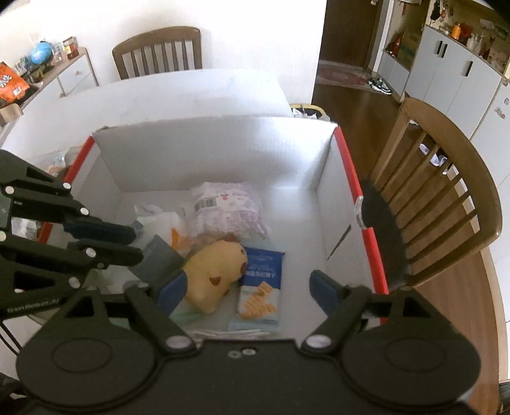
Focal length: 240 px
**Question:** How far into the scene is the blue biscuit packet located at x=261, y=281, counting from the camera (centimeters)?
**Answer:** approx. 22.7 cm

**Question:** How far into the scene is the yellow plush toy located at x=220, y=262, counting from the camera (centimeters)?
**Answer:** approx. 20.9 cm

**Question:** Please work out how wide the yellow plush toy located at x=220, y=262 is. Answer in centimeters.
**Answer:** approx. 4.3 cm

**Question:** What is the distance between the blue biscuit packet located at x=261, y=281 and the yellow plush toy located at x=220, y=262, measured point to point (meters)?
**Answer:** approx. 0.048 m

